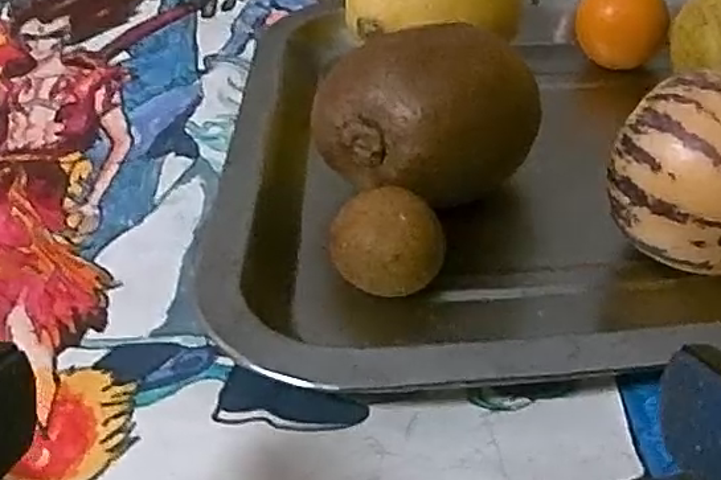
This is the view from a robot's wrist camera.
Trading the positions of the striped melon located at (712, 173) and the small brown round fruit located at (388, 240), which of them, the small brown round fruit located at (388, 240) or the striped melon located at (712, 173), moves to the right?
The small brown round fruit
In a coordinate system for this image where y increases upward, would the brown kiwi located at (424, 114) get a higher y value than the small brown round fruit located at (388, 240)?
Yes
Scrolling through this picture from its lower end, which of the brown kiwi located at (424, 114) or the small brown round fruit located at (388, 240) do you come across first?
The small brown round fruit
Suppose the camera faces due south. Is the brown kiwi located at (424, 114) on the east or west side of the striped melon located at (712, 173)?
East
